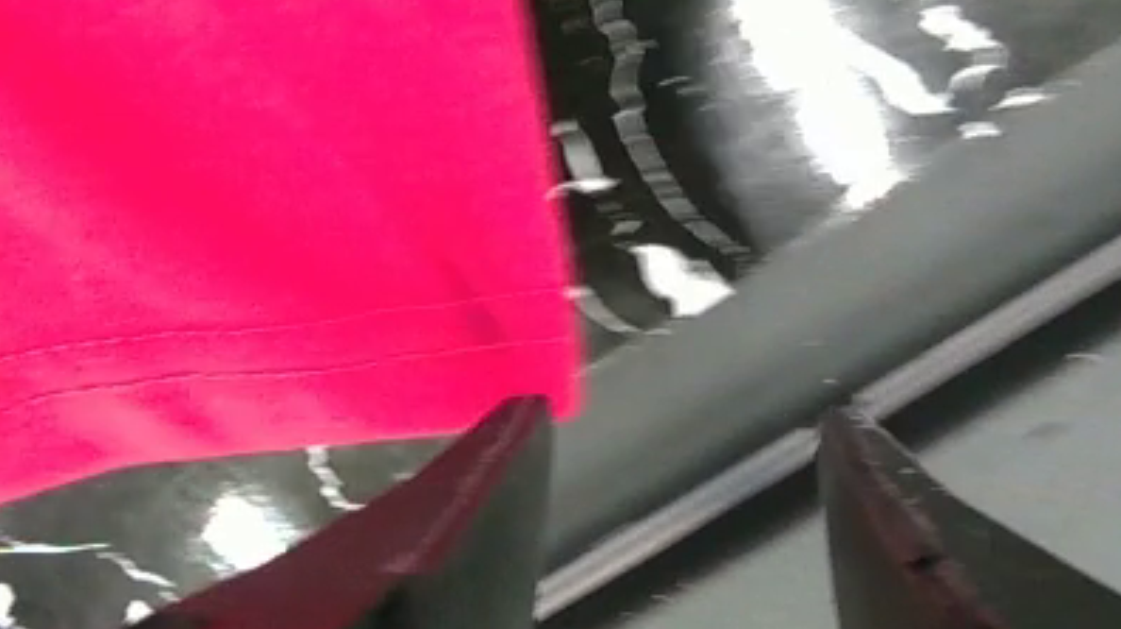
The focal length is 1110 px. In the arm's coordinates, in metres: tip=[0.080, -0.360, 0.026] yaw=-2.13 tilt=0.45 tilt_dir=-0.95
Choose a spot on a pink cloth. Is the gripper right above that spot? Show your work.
Pink cloth: pixel (168, 151)
Spot straight below the gripper: (661, 361)
Offset right in the image ≈ -0.062 m
Offset up in the image ≈ 0.039 m
Image right, in the arm's axes = (cos(yaw), sin(yaw)) = (cos(-2.13), sin(-2.13)) = (-0.531, -0.848)
Image up, in the arm's axes = (-sin(yaw), cos(yaw)) = (0.848, -0.531)
Move = offset right × image right + offset up × image up = -0.062 × (-0.531, -0.848) + 0.039 × (0.848, -0.531) = (0.066, 0.032) m
Goal = tip + move = (0.080, -0.360) + (0.066, 0.032) = (0.146, -0.328) m
Distance to move = √(0.066² + 0.032²) = 0.073 m
Lined up (within 0.02 m)? 0.073 ≥ 0.02, so no
